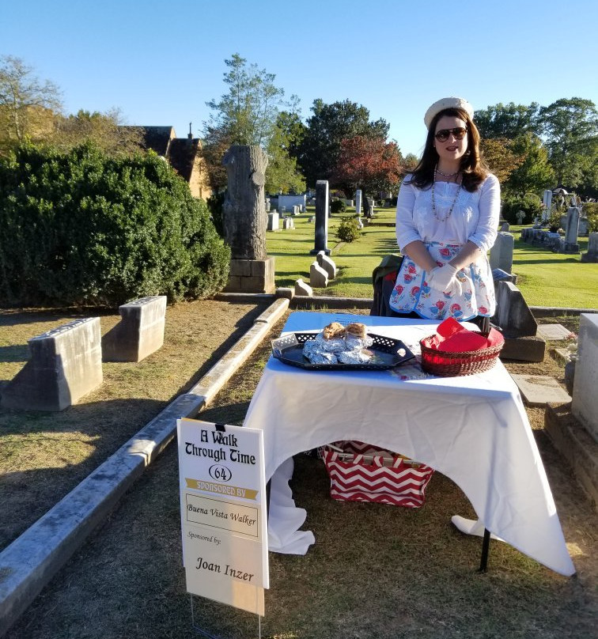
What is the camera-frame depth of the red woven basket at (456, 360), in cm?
211.9
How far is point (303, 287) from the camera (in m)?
8.141
